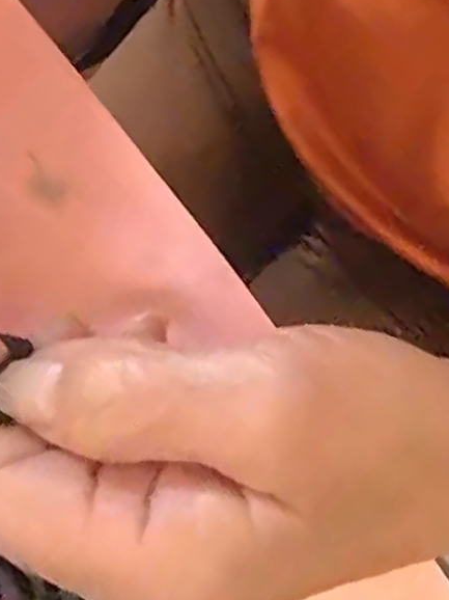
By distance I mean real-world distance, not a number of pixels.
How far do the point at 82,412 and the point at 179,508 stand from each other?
24 millimetres

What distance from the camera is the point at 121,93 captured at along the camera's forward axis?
412mm

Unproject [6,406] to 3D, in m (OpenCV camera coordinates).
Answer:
(-0.042, 0.021, 0.143)

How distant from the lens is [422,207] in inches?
12.36

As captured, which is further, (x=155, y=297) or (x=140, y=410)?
(x=155, y=297)

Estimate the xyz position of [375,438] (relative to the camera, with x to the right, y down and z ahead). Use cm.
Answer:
(2.7, 2.5, 12.6)

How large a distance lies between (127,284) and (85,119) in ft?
0.18

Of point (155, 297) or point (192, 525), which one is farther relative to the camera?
point (155, 297)

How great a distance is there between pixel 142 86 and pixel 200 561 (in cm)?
33.8

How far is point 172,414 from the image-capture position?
0.404ft

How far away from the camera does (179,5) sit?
0.41 meters

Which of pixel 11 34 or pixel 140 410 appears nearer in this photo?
pixel 140 410

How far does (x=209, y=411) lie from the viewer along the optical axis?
0.12m

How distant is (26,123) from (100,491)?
5.05 inches

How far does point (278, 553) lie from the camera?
0.13 m

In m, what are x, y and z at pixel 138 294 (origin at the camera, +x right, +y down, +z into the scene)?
(-0.024, -0.002, 0.201)

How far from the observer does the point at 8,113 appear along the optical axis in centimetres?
21.6

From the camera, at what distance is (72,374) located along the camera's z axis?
0.14 meters

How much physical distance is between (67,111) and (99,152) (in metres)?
0.02

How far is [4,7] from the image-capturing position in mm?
216
